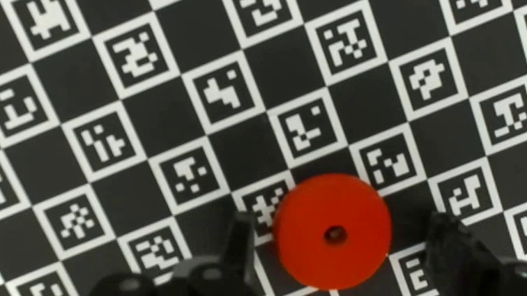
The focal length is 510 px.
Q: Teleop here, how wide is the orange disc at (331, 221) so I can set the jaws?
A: approximately 36 mm
